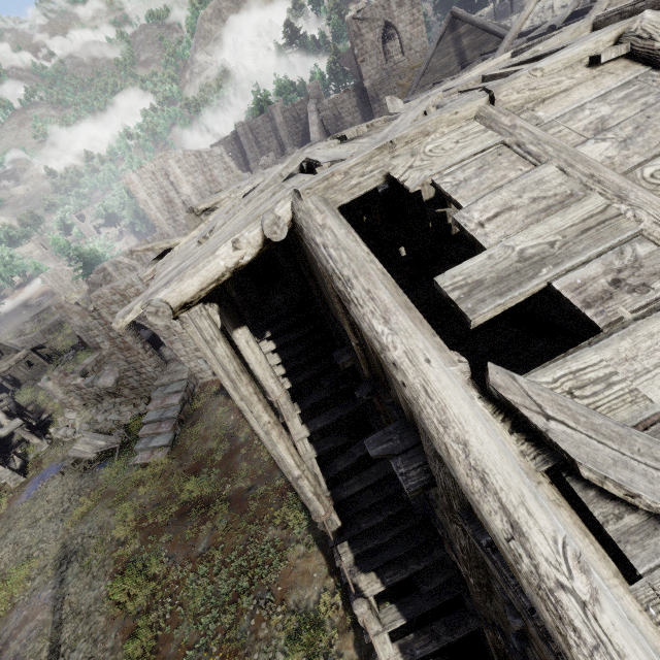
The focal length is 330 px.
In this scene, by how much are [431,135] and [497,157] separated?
842 millimetres

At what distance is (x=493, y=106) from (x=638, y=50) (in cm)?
187

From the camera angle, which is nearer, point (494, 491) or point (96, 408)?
point (494, 491)

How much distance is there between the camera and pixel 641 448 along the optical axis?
2098 mm

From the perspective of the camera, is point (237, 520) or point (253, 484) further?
point (253, 484)

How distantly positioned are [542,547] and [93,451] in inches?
929

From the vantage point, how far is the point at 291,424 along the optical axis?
848 cm

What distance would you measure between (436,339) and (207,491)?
15.1 metres

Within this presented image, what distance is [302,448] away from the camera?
8250 mm

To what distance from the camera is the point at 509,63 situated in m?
5.92

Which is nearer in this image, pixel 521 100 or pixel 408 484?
pixel 408 484

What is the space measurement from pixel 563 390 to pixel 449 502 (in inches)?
69.1

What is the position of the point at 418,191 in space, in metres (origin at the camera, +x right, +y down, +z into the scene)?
(1.83, -2.88, 6.86)

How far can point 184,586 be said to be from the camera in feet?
35.7

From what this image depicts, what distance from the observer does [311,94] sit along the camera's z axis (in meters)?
35.0

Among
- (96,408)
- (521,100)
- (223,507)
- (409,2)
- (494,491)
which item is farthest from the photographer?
(409,2)

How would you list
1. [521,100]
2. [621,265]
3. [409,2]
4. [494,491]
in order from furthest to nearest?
[409,2] → [521,100] → [621,265] → [494,491]

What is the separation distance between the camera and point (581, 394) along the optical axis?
2439mm

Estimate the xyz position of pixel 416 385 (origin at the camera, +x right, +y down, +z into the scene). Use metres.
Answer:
(0.72, 0.46, 2.75)

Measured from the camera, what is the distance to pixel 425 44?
28.7 metres

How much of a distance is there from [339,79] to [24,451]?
8172 centimetres

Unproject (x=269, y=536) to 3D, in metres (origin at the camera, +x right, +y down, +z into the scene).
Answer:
(-2.05, 7.01, 11.19)

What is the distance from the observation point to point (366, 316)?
10.5 feet
